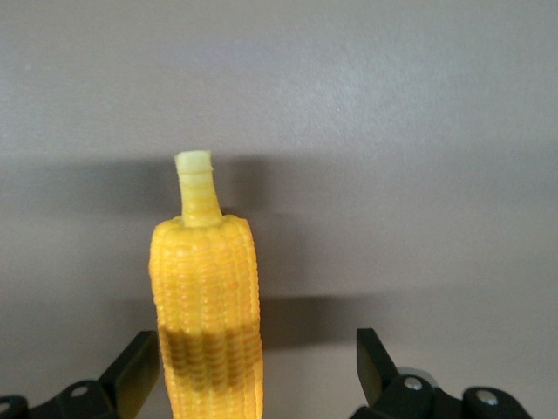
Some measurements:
How far does the camera sit from the cob at (207, 314)? (Unit: inches)
=> 5.6 in
How far does the camera sit from pixel (144, 32)? (Unit: inches)
=> 6.3 in
How far does the camera sit from pixel (171, 129)? (Unit: inches)
=> 6.6 in
How far does the camera sit from pixel (72, 60)? (Unit: inches)
=> 6.4 in
